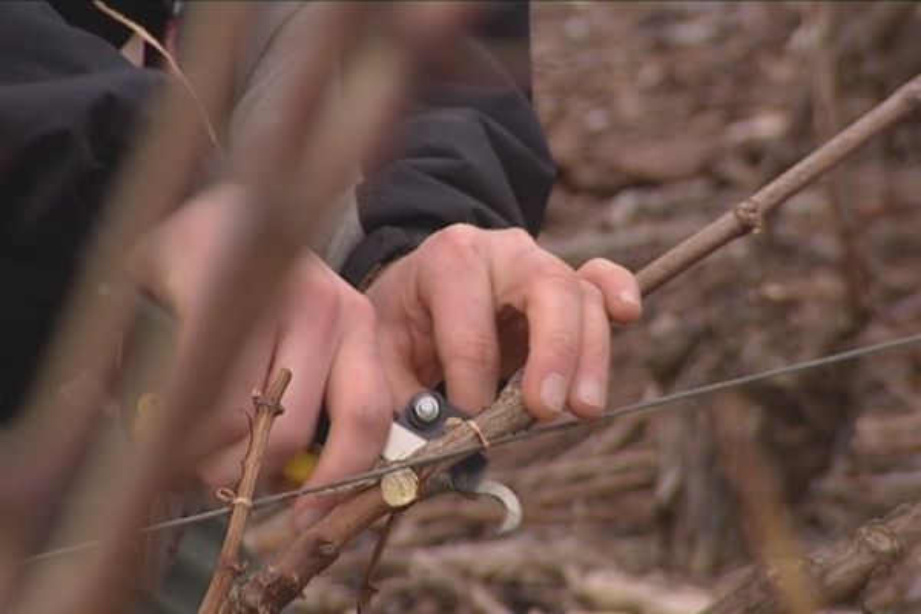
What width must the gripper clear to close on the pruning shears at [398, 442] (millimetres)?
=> It measures about 60 millimetres.
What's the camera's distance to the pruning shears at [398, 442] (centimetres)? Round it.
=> 122 centimetres.
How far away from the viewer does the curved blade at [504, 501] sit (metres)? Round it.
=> Its depth is about 1.22 metres.
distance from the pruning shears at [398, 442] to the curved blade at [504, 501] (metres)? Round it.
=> Straight line: 0.05 metres.
